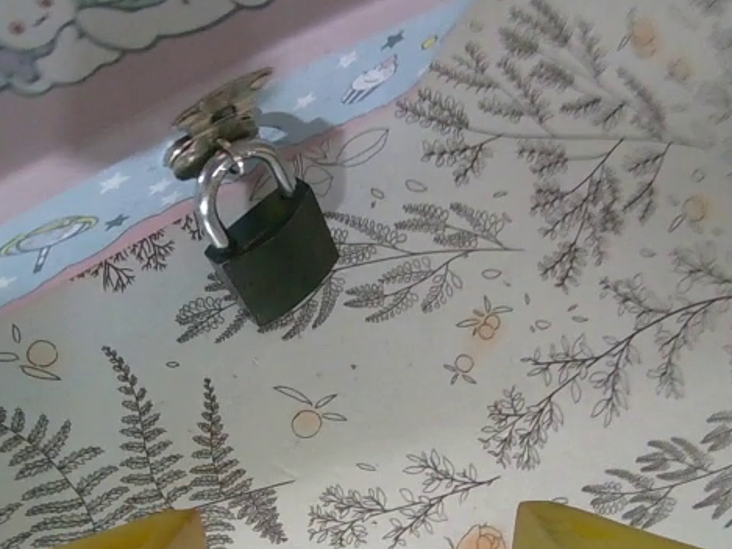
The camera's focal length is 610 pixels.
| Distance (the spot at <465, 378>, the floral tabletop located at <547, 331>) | 3cm |
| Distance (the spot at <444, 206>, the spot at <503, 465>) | 8cm |
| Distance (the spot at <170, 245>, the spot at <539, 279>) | 12cm |
